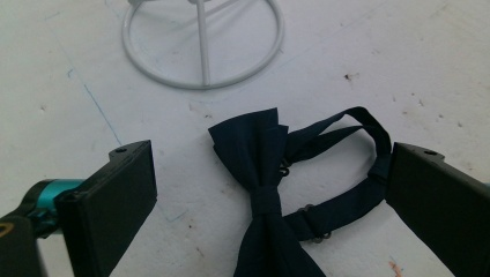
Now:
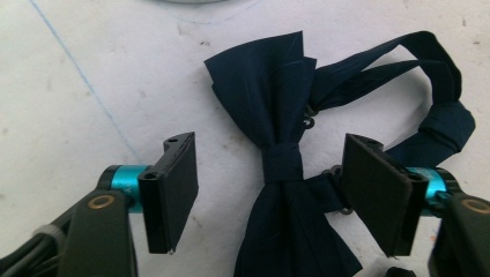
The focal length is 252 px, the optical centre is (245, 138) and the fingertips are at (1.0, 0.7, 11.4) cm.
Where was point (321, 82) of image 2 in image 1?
[292, 142]
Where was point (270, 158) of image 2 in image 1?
[256, 197]
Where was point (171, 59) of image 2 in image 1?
[183, 127]
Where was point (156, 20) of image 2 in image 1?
[174, 100]
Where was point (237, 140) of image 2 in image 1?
[232, 186]
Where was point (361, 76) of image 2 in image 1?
[321, 137]
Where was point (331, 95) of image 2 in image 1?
[300, 151]
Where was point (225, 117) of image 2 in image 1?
[223, 169]
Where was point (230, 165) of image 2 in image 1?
[226, 205]
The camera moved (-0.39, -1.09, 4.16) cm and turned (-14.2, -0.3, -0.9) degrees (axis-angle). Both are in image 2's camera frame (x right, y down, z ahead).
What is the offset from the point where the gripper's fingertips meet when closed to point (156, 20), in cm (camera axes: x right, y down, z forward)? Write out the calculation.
Same point in image 1: (174, 100)
Lens distortion: small
With the camera's turn undone = (174, 100) rotated by (14.2, 0.3, 0.9) degrees = (171, 31)
Parallax in x = 171 - 156 = 15 px
Pixels from centre = 171 - 245 = -74 px
Depth = (focal length · move right - pixels from centre · move ahead) / parallax = (252 · (-0.39) - (-74) · 4.16) / 15 = (-98.28 - (-307.84)) / 15 = 209.56 / 15 = 14.0 cm
Right of the camera = (x - centre x) · depth / focal length = (156 - 245) · 14.0 / 252 = -4.9 cm
Down from the camera = (y - centre y) · depth / focal length = (20 - 138) · 14.0 / 252 = -6.6 cm
From the fingertips = (right, down, depth) - fingertips = (-4.9, -6.6, 14.0) - (1.0, 0.7, 11.4) = (-5.9, -7.3, 2.6) cm
Between the fingers? no
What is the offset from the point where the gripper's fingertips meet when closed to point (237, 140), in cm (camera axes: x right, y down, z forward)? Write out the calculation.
Same point in image 1: (232, 186)
Lens distortion: small
With the camera's turn undone = (232, 186) rotated by (14.2, 0.3, 0.9) degrees = (233, 123)
Parallax in y = 123 - 140 = -17 px
Pixels from centre = 123 - 138 = -15 px
Depth = (focal length · move down - pixels from centre · move ahead) / parallax = (252 · (-1.09) - (-15) · 4.16) / (-17) = (-274.68 - (-62.4)) / (-17) = -212.28 / (-17) = 12.5 cm
Right of the camera = (x - centre x) · depth / focal length = (237 - 245) · 12.5 / 252 = -0.4 cm
Down from the camera = (y - centre y) · depth / focal length = (140 - 138) · 12.5 / 252 = 0.1 cm
From the fingertips = (right, down, depth) - fingertips = (-0.4, 0.1, 12.5) - (1.0, 0.7, 11.4) = (-1.4, -0.6, 1.1) cm
Between the fingers? maybe
